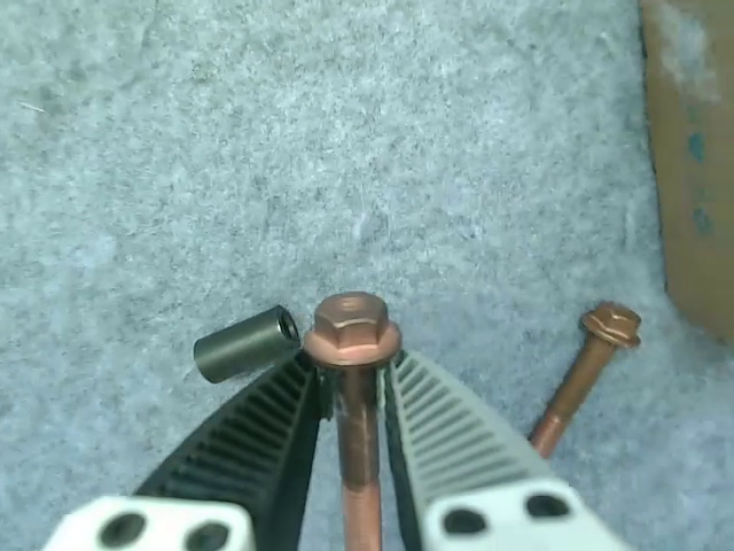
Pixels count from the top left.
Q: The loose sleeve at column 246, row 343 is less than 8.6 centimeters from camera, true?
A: no
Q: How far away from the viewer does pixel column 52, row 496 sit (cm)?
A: 22
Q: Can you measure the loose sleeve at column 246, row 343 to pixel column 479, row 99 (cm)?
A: 11
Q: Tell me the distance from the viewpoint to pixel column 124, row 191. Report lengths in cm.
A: 18
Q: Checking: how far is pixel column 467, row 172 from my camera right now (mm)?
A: 173
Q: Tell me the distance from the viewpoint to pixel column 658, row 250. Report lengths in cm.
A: 18
